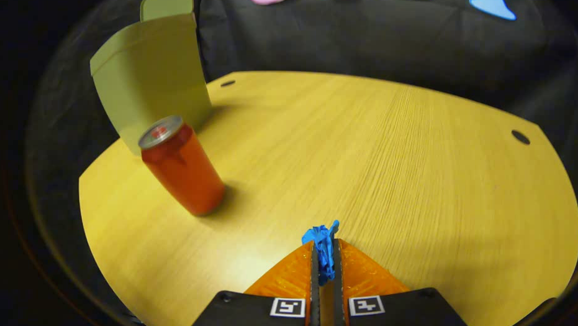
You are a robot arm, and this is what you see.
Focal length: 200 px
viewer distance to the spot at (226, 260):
178 mm.
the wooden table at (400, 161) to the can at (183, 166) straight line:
258 mm.
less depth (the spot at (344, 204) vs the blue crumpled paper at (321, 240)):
The blue crumpled paper at (321, 240).
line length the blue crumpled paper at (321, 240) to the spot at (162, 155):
158 mm.
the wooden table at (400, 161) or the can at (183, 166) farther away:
The wooden table.
